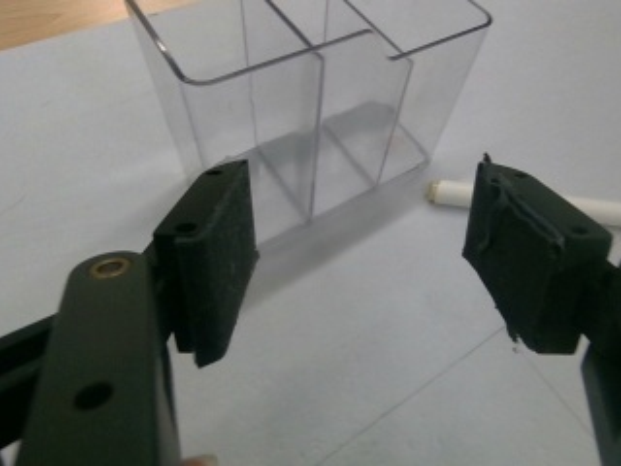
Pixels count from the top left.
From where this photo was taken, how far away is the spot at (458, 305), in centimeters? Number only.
19.1

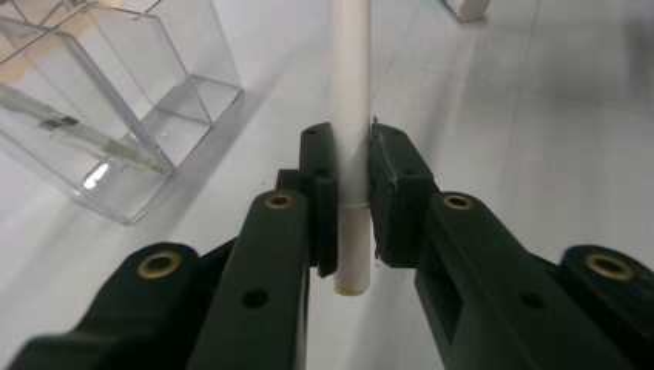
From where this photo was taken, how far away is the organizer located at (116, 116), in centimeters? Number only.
16.4

